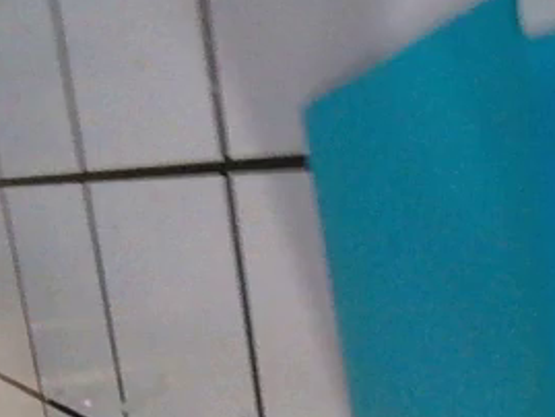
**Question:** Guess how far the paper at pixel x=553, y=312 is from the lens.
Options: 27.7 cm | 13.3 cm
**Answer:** 13.3 cm

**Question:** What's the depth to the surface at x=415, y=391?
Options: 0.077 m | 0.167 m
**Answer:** 0.167 m

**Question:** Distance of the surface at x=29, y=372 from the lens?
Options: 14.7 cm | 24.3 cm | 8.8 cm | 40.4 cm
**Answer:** 40.4 cm

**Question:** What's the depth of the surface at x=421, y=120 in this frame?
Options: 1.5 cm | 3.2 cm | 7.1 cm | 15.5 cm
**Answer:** 15.5 cm

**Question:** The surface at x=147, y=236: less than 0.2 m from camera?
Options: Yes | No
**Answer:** No

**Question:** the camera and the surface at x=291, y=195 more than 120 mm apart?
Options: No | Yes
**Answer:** Yes

